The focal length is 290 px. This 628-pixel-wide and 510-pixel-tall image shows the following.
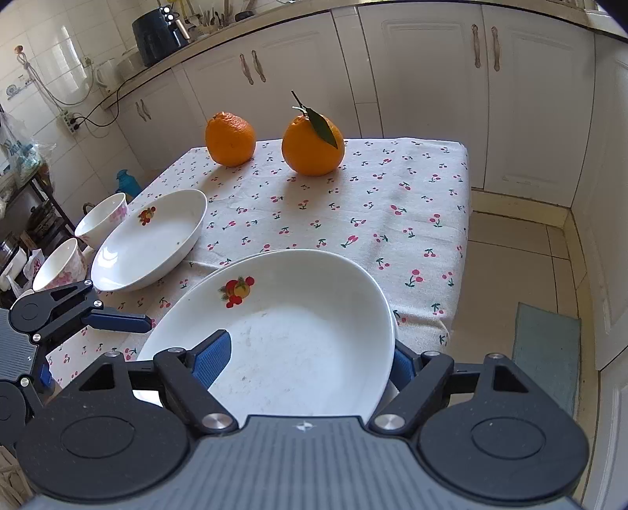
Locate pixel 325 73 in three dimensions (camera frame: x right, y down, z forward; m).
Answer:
(0.073, -0.687, 0.857)

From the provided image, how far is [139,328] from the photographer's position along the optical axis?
0.200m

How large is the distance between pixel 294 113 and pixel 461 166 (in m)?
0.913

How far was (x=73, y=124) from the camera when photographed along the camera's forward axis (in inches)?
47.39

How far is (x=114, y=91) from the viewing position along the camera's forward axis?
1253 mm

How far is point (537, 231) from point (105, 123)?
94.88 inches

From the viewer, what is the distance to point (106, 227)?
367mm

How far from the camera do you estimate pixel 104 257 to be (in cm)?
33.7

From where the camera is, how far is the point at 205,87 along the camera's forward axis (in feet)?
3.569

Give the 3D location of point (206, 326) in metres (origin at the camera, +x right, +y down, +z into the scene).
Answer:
(-0.073, 0.043, 0.205)

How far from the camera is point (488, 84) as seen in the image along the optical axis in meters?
0.623

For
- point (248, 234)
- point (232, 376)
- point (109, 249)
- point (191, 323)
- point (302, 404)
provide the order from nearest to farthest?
point (302, 404)
point (232, 376)
point (191, 323)
point (248, 234)
point (109, 249)

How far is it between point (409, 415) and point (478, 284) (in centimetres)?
91.1

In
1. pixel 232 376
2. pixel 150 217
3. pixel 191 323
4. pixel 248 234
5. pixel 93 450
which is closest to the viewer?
pixel 93 450

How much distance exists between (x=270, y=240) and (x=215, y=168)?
257 mm

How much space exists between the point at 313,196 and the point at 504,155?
0.857 meters

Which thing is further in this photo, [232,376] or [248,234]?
[248,234]

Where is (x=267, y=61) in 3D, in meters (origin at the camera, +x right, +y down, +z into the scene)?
(-0.140, -0.784, 0.892)

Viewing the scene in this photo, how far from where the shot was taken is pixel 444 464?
0.131 feet

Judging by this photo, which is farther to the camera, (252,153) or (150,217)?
(252,153)

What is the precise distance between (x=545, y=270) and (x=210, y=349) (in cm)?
105.4

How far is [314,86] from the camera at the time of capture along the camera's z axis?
914 mm

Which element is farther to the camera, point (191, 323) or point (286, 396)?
point (191, 323)
